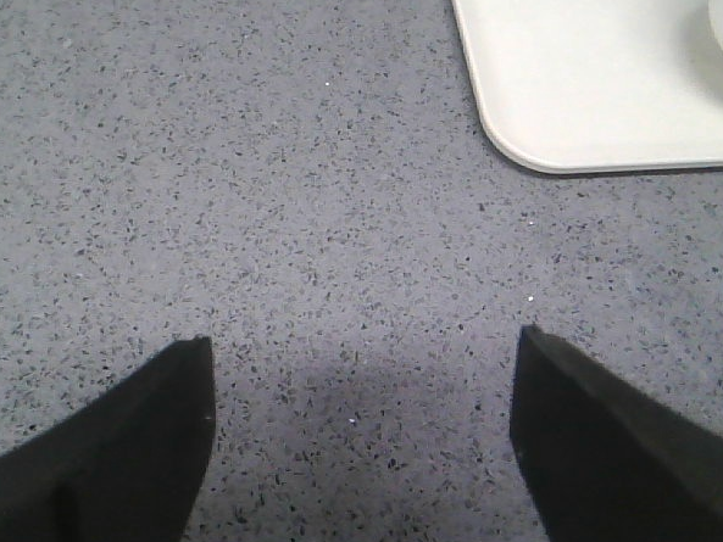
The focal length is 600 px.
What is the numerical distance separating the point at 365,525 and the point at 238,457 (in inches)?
2.01

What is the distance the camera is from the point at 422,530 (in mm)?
218

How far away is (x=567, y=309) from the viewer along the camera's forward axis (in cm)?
25.8

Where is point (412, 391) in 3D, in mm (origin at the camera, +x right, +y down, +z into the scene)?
(20, 47, 237)

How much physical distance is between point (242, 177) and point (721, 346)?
220mm

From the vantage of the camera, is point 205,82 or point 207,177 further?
point 205,82

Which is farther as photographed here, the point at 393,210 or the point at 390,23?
the point at 390,23

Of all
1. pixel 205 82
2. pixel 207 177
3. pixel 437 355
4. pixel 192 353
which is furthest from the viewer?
pixel 205 82

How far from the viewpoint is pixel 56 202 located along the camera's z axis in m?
0.255

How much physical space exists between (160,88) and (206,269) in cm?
9.9

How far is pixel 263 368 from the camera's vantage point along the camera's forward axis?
0.235 meters

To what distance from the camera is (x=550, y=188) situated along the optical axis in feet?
0.926

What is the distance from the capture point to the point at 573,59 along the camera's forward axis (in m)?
0.316

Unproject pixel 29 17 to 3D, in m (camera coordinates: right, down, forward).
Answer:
(-0.164, -0.126, 0.293)

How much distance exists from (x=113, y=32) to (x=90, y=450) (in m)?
0.276

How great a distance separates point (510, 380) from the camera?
0.242m

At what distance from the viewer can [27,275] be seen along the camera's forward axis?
24.1 cm

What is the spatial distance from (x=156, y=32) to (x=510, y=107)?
182mm

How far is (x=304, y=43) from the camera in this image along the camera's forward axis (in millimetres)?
304

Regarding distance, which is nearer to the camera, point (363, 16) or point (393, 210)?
point (393, 210)

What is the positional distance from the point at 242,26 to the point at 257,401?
0.631 ft

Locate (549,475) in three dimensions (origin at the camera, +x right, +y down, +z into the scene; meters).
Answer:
(0.031, 0.034, 0.102)

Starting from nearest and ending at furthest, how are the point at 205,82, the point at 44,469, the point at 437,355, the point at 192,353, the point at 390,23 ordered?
the point at 44,469 → the point at 192,353 → the point at 437,355 → the point at 205,82 → the point at 390,23
